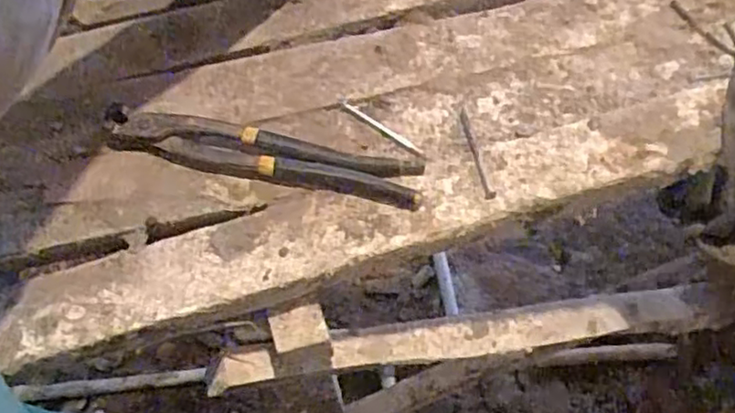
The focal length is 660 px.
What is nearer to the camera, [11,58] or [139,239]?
[11,58]

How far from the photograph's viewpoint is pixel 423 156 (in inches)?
18.91

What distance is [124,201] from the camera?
1.444 ft

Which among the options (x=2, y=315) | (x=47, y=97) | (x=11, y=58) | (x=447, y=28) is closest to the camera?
(x=11, y=58)

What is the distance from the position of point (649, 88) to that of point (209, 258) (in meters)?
0.355

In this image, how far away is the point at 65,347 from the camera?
16.10 inches

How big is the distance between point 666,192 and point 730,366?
0.992 meters

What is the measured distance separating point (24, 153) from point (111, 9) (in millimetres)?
144

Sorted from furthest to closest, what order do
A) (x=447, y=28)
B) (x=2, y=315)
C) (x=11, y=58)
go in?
(x=447, y=28) → (x=2, y=315) → (x=11, y=58)

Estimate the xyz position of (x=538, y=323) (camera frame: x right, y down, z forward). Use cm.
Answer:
(15.8, 10.9, 61.0)

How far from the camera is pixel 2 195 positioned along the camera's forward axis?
1.410 ft

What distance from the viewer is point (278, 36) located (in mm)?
514

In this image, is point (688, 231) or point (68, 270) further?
point (688, 231)

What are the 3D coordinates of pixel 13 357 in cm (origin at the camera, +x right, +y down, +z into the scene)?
(-21.8, 9.3, 40.5)

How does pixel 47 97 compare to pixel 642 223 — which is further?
pixel 642 223

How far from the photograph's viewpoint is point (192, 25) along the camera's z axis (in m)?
0.518

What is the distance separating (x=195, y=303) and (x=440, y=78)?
0.244m

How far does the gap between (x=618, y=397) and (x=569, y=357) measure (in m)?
0.121

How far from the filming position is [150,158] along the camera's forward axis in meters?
0.455

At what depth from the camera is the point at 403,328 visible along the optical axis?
1.839 feet

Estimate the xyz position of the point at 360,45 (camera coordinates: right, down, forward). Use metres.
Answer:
(-0.005, -0.126, 0.513)

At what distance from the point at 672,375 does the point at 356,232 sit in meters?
1.094

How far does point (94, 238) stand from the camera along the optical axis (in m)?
0.430
